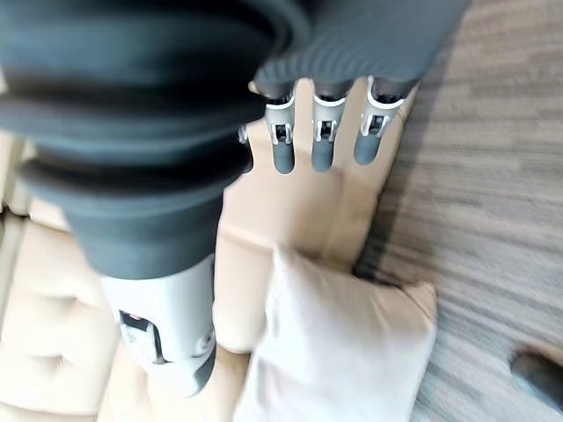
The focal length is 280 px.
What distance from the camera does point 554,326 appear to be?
1.576 feet

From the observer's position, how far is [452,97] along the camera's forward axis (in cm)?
66.6

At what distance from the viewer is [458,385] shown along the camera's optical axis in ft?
1.84

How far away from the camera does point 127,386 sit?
78.5 cm

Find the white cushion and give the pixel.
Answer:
(343, 344)

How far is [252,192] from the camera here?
1.742ft

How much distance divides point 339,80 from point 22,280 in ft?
3.76

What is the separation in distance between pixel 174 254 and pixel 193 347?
0.156 ft

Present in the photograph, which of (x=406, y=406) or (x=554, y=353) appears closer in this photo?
(x=554, y=353)

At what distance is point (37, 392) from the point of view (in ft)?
2.95

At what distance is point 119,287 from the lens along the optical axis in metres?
0.07

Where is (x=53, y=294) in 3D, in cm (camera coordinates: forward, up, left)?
(88.4, -22.5, 69.0)

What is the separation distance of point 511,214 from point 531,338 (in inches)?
9.32

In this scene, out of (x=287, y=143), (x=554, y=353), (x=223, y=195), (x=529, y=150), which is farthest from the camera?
(x=529, y=150)

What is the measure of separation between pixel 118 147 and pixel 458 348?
2.379 feet

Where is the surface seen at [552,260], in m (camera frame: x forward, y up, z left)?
(0.500, -0.068, -0.516)

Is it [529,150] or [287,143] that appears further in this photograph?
[529,150]

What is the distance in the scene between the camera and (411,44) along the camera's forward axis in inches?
2.61
